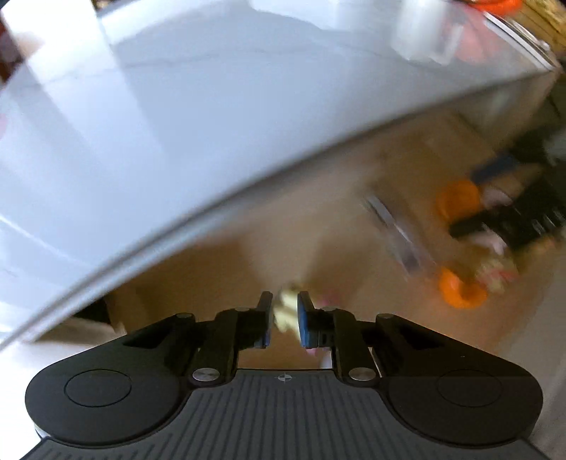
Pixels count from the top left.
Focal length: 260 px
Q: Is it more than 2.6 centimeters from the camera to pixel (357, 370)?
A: yes
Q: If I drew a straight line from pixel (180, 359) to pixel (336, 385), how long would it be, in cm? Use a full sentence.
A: In the real scene, pixel (180, 359) and pixel (336, 385) are separated by 4.8 centimeters, point to point.
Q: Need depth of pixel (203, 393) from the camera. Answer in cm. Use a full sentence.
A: Measured from the camera, pixel (203, 393) is 5.2 centimeters away.
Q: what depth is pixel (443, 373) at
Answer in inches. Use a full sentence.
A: Looking through the camera, pixel (443, 373) is about 2.1 inches away.
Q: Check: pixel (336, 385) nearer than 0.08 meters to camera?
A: yes
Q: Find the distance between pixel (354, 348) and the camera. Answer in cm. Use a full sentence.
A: In this image, the depth of pixel (354, 348) is roughly 7.3 centimeters.
